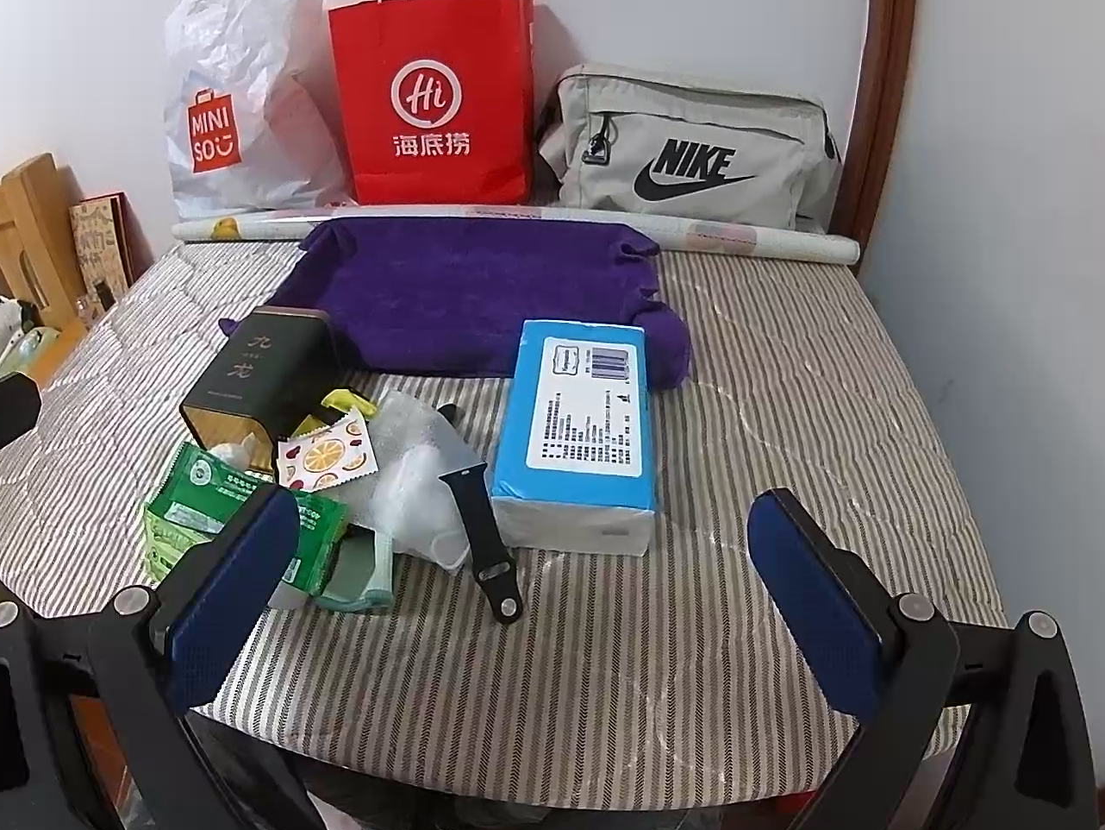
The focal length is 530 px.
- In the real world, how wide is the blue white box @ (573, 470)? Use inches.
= 3.4
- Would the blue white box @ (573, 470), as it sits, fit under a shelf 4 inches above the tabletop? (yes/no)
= Yes.
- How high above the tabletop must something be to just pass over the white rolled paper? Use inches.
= 1.3
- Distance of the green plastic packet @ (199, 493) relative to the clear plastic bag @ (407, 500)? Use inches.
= 5.2
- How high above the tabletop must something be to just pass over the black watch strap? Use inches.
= 2.1
